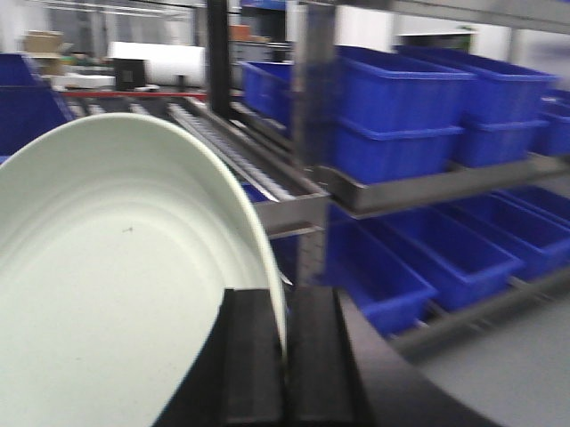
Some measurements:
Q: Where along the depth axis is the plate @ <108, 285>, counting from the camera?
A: 18.2 cm
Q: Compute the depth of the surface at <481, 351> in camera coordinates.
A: 146.8 cm
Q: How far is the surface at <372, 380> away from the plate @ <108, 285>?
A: 13.7 cm
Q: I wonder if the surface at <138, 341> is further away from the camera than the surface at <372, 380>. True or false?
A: true
